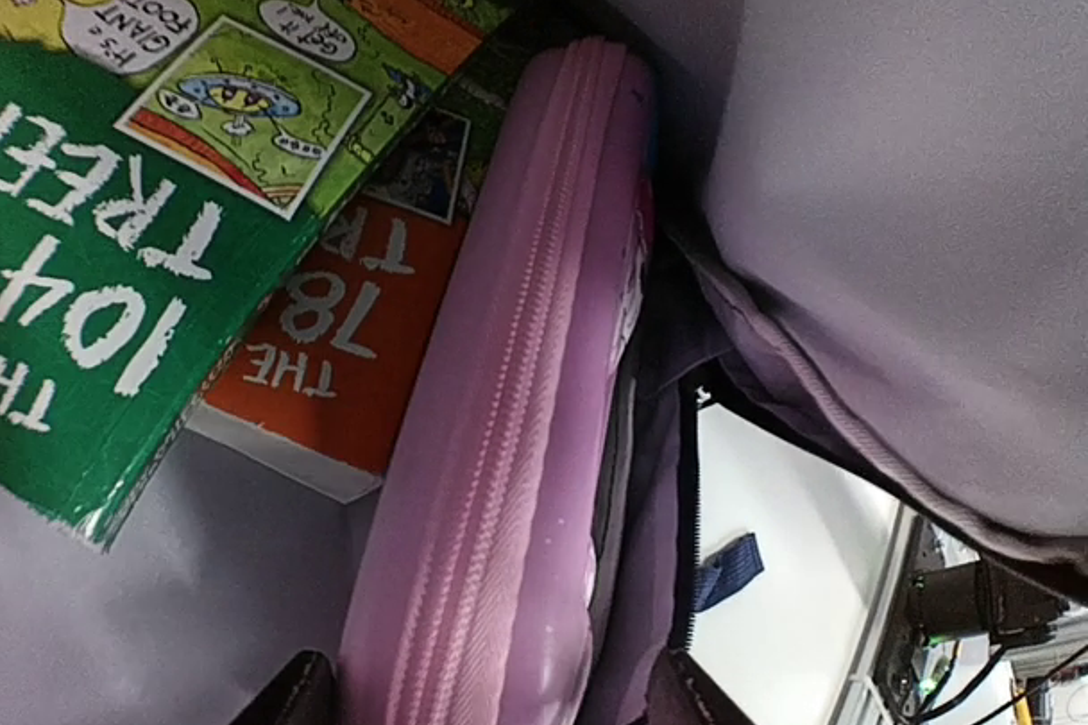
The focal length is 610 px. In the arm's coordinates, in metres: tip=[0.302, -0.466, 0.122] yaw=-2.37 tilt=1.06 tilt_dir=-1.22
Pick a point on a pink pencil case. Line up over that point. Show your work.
Pink pencil case: at (466, 652)
Going straight down, the gripper lands at: (502, 676)
Offset right in the picture ≈ -0.012 m
Offset up in the picture ≈ 0.003 m
Picture right, in the arm's axes = (cos(yaw), sin(yaw)) = (cos(-2.37), sin(-2.37)) = (-0.717, -0.697)
Picture up, in the arm's axes = (-sin(yaw), cos(yaw)) = (0.697, -0.717)
Move = offset right × picture right + offset up × picture up = -0.012 × (-0.717, -0.697) + 0.003 × (0.697, -0.717) = (0.011, 0.006) m
Target = tip + move = (0.302, -0.466) + (0.011, 0.006) = (0.313, -0.460) m
Distance to move = √(0.011² + 0.006²) = 0.013 m
Lined up already (within 0.02 m)? 0.013 < 0.02, so yes
